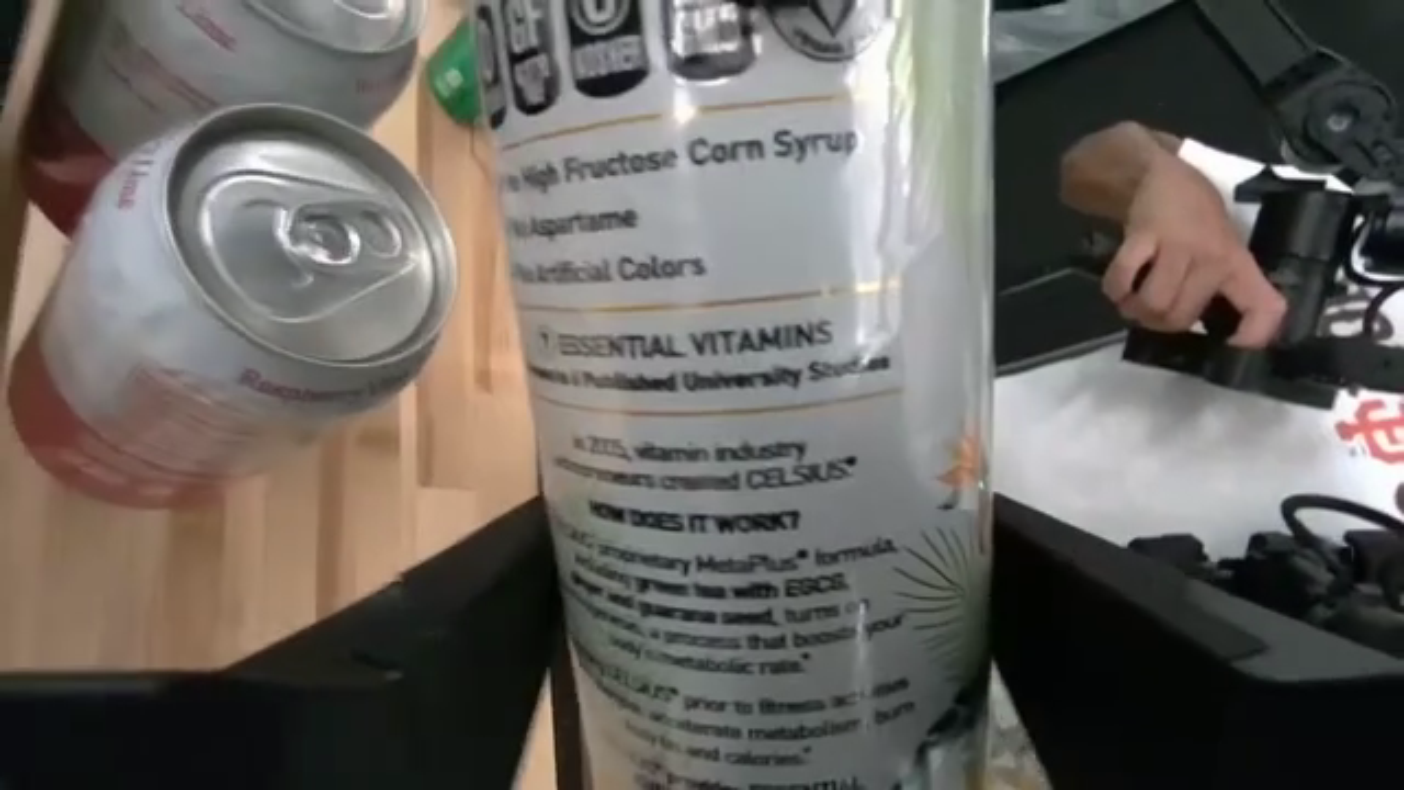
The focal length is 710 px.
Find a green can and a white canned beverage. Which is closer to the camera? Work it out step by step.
Green can: at (450, 66), depth ≈ 52.3 cm
White canned beverage: at (246, 308), depth ≈ 12.4 cm
Compare the depths: 12.4 < 52.3
Closer to the camera: white canned beverage
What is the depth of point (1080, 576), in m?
0.08
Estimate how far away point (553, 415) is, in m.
0.08
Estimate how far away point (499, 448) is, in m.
0.50
